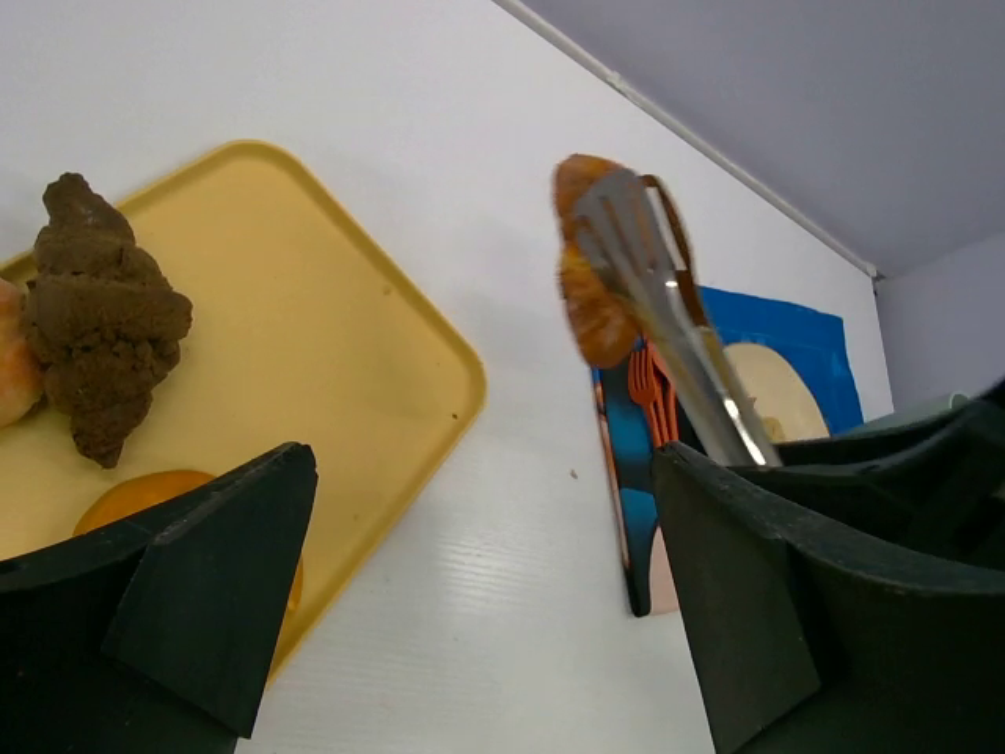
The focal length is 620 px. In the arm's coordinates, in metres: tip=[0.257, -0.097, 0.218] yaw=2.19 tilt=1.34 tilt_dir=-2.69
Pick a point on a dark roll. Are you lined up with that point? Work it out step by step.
Dark roll: pixel (102, 314)
Where the gripper would land if lowered vertically: (260, 550)
Gap right in the picture ≈ -0.089 m
Gap up in the picture ≈ 0.078 m
Picture right, in the arm's axes = (cos(yaw), sin(yaw)) = (cos(2.19), sin(2.19)) = (-0.580, 0.814)
Picture up, in the arm's axes = (-sin(yaw), cos(yaw)) = (-0.814, -0.580)
Move = gap right · picture right + gap up · picture up = -0.089 · (-0.580, 0.814) + 0.078 · (-0.814, -0.580) = (-0.012, -0.118) m
New position = tip + move = (0.257, -0.097) + (-0.012, -0.118) = (0.245, -0.215) m
Length of the move = √((-0.012)² + (-0.118)²) = 0.119 m
Lined up (within 0.02 m)? 0.119 ≥ 0.02, so no
